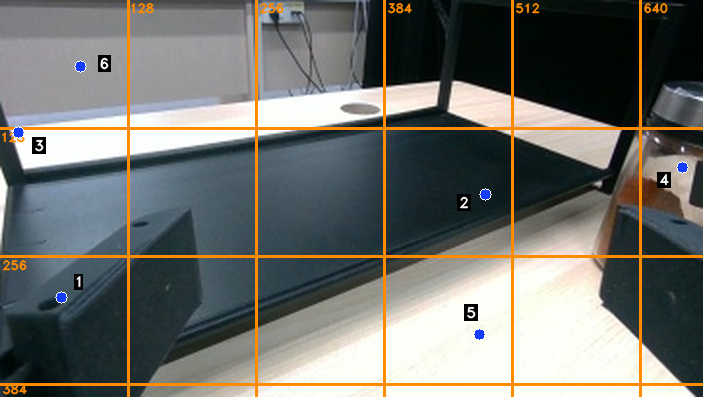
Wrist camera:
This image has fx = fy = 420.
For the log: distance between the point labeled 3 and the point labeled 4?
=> In the real scene, the point labeled 3 and the point labeled 4 are separated by 49.9 cm, point to point.
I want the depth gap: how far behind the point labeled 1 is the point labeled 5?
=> The extra depth of the point labeled 5 over the point labeled 1 is 12.5 cm.
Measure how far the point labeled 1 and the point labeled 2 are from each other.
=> Measured in 3D, the distance from the point labeled 1 to the point labeled 2 is 25.8 cm.
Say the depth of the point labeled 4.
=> Looking through the camera, the point labeled 4 is about 18.2 cm away.
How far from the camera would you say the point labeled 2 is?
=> The distance between the lens and the point labeled 2 is 28.3 cm.
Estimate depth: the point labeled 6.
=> The estimated depth of the point labeled 6 from the camera is 138.4 cm.
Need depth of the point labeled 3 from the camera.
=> Measured from the camera, the point labeled 3 is 39.0 cm away.
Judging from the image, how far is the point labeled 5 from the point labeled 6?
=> The point labeled 5 and the point labeled 6 are 159.9 cm apart.
